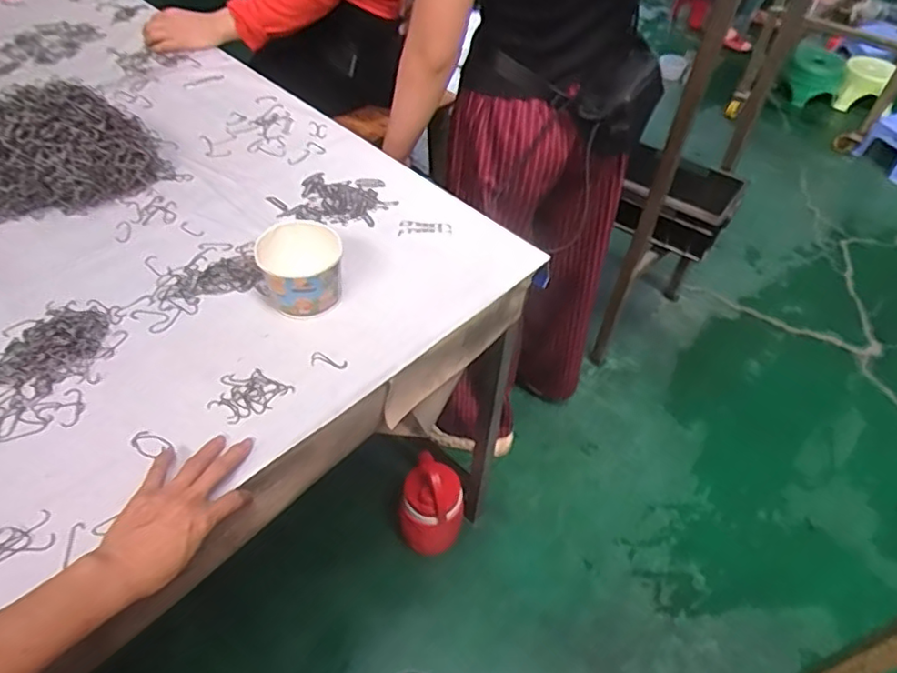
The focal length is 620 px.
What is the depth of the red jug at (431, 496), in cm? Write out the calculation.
Endpoints: (440, 461), (423, 555)
True size ≈ 19.1 cm
Size in pixels = √((440 − 423)² + (555 − 461)²) = 96 px
Distance = focal length × true size ÷ size in pixels = 620 × 19.1 ÷ 96 = 123.4 cm
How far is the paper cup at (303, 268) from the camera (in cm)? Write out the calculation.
Endpoints: (298, 220), (298, 317)
True size ≈ 10.9 cm
Size in pixels = 317 − 220 = 97 px
Distance = focal length × true size ÷ size in pixels = 620 × 10.9 ÷ 97 = 69.7 cm
